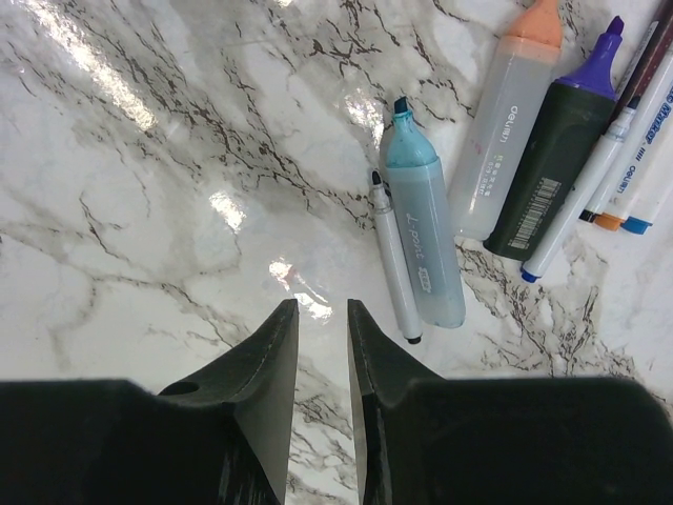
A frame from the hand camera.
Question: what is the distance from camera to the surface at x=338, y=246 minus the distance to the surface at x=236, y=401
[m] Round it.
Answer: 0.12 m

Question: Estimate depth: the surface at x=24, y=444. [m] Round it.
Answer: 0.03 m

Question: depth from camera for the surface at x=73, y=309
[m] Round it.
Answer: 0.19 m

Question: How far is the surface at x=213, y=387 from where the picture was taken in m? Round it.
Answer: 0.07 m

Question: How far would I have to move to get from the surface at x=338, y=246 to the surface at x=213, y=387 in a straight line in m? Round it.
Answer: 0.12 m

